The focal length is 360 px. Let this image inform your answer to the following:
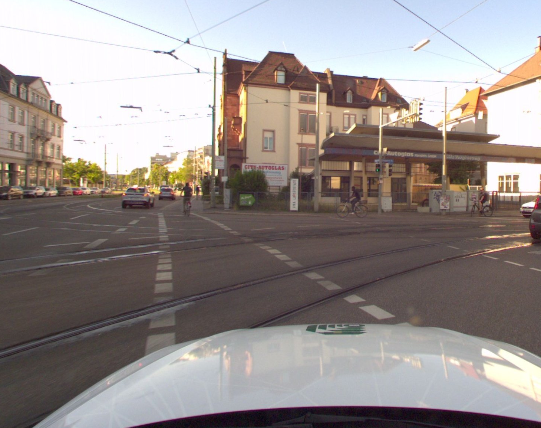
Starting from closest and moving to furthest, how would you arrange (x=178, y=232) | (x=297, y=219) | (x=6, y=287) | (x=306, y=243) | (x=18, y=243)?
1. (x=6, y=287)
2. (x=306, y=243)
3. (x=18, y=243)
4. (x=178, y=232)
5. (x=297, y=219)

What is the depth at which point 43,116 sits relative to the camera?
65.3 meters

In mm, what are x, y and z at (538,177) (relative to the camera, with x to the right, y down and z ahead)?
(25886, -3285, 30676)

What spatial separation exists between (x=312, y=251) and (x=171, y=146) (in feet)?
193

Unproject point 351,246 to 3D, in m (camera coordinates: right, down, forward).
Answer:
(2.19, 0.85, 9.25)

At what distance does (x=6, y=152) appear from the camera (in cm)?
5477

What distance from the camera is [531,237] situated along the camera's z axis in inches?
404

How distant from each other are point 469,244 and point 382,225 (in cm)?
508

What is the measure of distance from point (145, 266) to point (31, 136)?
64.1 metres

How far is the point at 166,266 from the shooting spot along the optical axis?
7.21 metres

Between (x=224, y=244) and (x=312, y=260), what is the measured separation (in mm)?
3359

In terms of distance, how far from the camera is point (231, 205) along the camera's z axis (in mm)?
27707

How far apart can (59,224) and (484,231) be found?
54.4 feet

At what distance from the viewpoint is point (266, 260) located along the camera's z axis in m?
7.59

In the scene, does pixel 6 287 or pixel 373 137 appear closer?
pixel 6 287

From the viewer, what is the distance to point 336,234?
11689 millimetres

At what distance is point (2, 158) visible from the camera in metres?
53.8

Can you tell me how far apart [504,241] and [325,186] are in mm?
28246

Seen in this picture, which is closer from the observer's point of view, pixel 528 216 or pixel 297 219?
pixel 528 216

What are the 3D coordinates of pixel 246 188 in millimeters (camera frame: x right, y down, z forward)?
(-1411, -1723, 24800)

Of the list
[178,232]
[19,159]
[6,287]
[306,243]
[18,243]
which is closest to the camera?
[6,287]

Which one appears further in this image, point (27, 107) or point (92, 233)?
point (27, 107)

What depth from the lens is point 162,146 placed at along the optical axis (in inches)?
2481
